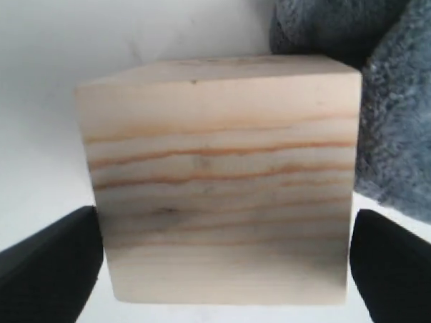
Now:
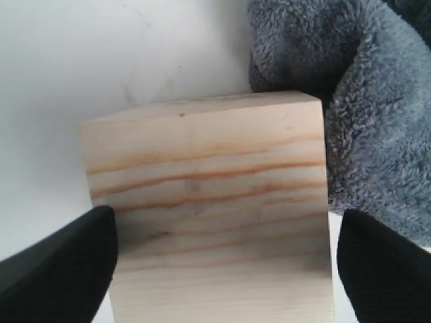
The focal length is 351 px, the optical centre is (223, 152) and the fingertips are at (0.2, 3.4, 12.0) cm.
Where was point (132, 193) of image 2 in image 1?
[135, 166]
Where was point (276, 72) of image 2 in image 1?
[302, 32]
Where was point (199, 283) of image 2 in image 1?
[203, 261]
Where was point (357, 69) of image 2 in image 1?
[404, 30]
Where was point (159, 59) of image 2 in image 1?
[169, 12]
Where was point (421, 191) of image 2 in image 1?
out of view
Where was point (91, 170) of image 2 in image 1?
[89, 138]
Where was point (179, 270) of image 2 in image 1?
[182, 248]
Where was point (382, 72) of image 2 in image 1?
out of view
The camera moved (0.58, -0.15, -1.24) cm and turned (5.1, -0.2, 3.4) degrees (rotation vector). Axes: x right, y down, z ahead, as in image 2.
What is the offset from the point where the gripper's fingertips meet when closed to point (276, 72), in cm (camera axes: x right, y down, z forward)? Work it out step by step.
In image 1: (302, 32)
Lens distortion: small
Without the rotation = (302, 32) rotated by (-5.1, 0.2, -3.4) degrees = (295, 62)
Parallax in x = 295 - 276 = 19 px
Pixels from centre = 295 - 223 = 72 px
Depth = (focal length * move right - pixels from centre * move ahead) / parallax = (351 * 0.58 - 72 * (-1.24)) / 19 = (203.58 - (-89.28)) / 19 = 292.86 / 19 = 15.4 cm
Right of the camera = (x - centre x) * depth / focal length = (276 - 223) * 15.4 / 351 = 2.3 cm
Down from the camera = (y - centre y) * depth / focal length = (72 - 152) * 15.4 / 351 = -3.5 cm
From the fingertips = (right, down, depth) - fingertips = (2.3, -3.5, 15.4) - (0.2, 3.4, 12.0) = (2.1, -6.9, 3.4) cm
Would closing now pinch that exact spot? no
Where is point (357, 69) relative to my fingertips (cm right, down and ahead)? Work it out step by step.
In image 1: (404, 30)
Lens distortion: small
Without the rotation = (404, 30) rotated by (-5.1, 0.2, -3.4) degrees = (394, 54)
Parallax in x = 394 - 357 = 37 px
Pixels from centre = 394 - 223 = 171 px
Depth = (focal length * move right - pixels from centre * move ahead) / parallax = (351 * 0.58 - 171 * (-1.24)) / 37 = (203.58 - (-212.04)) / 37 = 415.62 / 37 = 11.2 cm
Right of the camera = (x - centre x) * depth / focal length = (357 - 223) * 11.2 / 351 = 4.3 cm
Down from the camera = (y - centre y) * depth / focal length = (69 - 152) * 11.2 / 351 = -2.6 cm
From the fingertips = (right, down, depth) - fingertips = (4.3, -2.6, 11.2) - (0.2, 3.4, 12.0) = (4.1, -6.0, -0.8) cm
Would closing now pinch that exact spot? no
